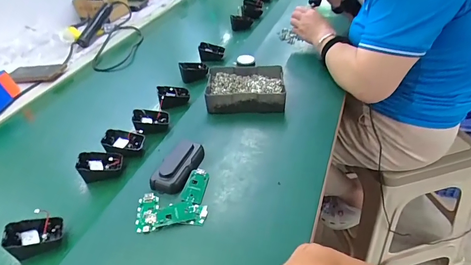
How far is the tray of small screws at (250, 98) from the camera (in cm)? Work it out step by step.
Opposite edges: (204, 92), (285, 90)
True size ≈ 17.0 cm
Size in pixels = √((285 − 204)² + (92 − 90)²) = 81 px
Focal length ≈ 320 px
Depth = focal length × true size ÷ size in pixels = 320 × 17.0 ÷ 81 = 67.2 cm
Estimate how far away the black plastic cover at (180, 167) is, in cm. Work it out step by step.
Opposite edges: (196, 143), (160, 192)
True size ≈ 9.9 cm
Size in pixels = √((196 − 160)² + (192 − 143)²) = 61 px
Depth = focal length × true size ÷ size in pixels = 320 × 9.9 ÷ 61 = 51.9 cm
